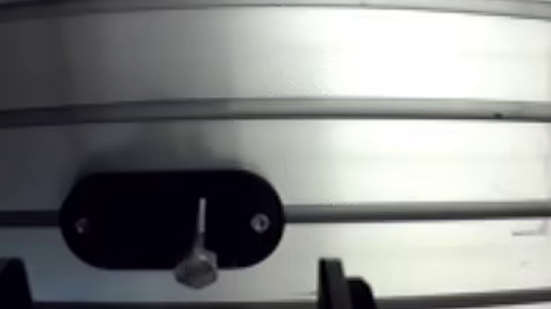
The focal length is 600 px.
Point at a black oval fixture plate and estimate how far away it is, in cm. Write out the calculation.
Location: (127, 210)
Edge pixels: (60, 222), (283, 217)
Size in pixels = √((283 - 60)² + (222 - 217)²) = 223 px
True size ≈ 10.3 cm
Depth = focal length × true size / size in pixels = 600 × 10.3 / 223 = 27.7 cm
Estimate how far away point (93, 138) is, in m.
0.27
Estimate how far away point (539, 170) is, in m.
0.28
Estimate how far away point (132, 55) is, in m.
0.25
